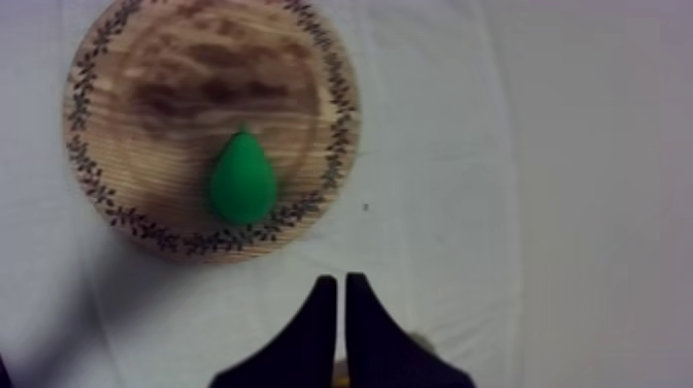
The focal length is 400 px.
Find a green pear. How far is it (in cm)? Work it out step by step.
Position in the image: (243, 180)
Opposite edges: (218, 215), (265, 156)
Apparent size = sqrt((265 - 218)^2 + (215 - 156)^2) = 75 px
Physical size ≈ 6.6 cm
Distance = focal length * physical size / apparent size = 400 * 6.6 / 75 = 35.2 cm
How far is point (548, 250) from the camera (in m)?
0.512
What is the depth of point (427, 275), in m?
0.472
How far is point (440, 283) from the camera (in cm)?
48.1
